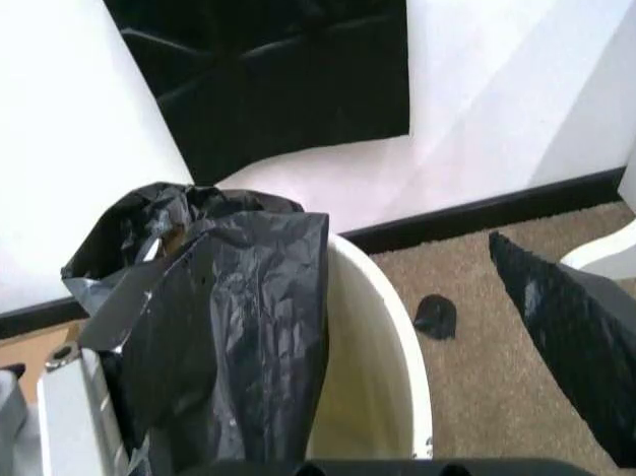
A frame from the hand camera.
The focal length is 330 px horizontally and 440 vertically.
Q1. Which object lies further away from the lens, the surface at x=572, y=312 or the surface at x=165, y=67?
A1. surface at x=165, y=67

Q2. Which object lies further away from the lens, the surface at x=279, y=36 or the surface at x=569, y=304?
A2. surface at x=279, y=36

Q3. Which object lies further away from the lens, the surface at x=176, y=16 or the surface at x=317, y=130?
A3. surface at x=317, y=130

Q4. What's the distance from my viewpoint to the surface at x=522, y=442, in centimetres? Digits only.
A4. 40

Q5. Judging from the image, how far is the surface at x=165, y=67 from the surface at x=317, y=130, in centimetres? Digits only.
A5. 19

